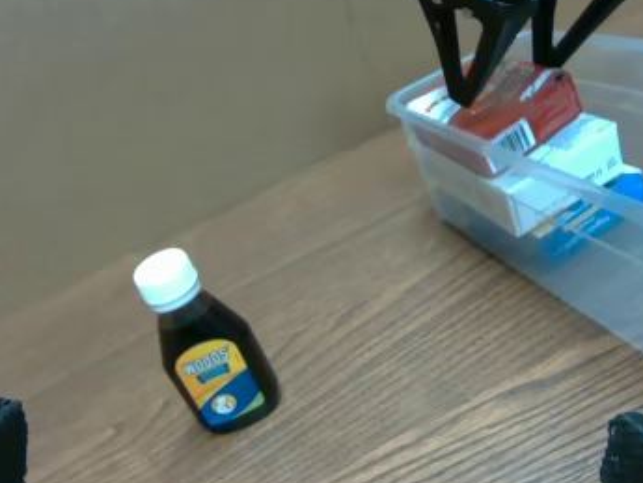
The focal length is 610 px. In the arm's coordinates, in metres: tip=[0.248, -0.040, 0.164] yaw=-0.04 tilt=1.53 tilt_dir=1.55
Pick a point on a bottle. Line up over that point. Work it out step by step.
Bottle: pixel (218, 368)
Where the gripper would land: below the image
Gap right in the image ≈ -0.099 m
Gap up in the image ≈ 0.180 m
Image right, in the arm's axes = (cos(yaw), sin(yaw)) = (cos(-0.04), sin(-0.04)) = (0.999, -0.040)
Image up, in the arm's axes = (-sin(yaw), cos(yaw)) = (0.040, 0.999)
Move = gap right × image right + gap up × image up = -0.099 × (0.999, -0.040) + 0.180 × (0.040, 0.999) = (-0.092, 0.184) m
Goal = tip + move = (0.248, -0.040) + (-0.092, 0.184) = (0.156, 0.144) m
Length of the move = √((-0.092)² + 0.184²) = 0.206 m
Lined up before moving (within 0.02 m)? 0.206 ≥ 0.02, so no
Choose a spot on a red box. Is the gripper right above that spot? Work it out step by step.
Red box: pixel (524, 107)
Where the gripper would land: below the image
Gap right in the image ≈ 0.100 m
Gap up in the image ≈ 0.261 m
Image right, in the arm's axes = (cos(yaw), sin(yaw)) = (cos(-0.04), sin(-0.04)) = (0.999, -0.040)
Image up, in the arm's axes = (-sin(yaw), cos(yaw)) = (0.040, 0.999)
Move = gap right × image right + gap up × image up = 0.100 × (0.999, -0.040) + 0.261 × (0.040, 0.999) = (0.110, 0.257) m
Goal = tip + move = (0.248, -0.040) + (0.110, 0.257) = (0.358, 0.217) m
Length of the move = √(0.110² + 0.257²) = 0.280 m
Lined up (within 0.02 m)? 0.280 ≥ 0.02, so no
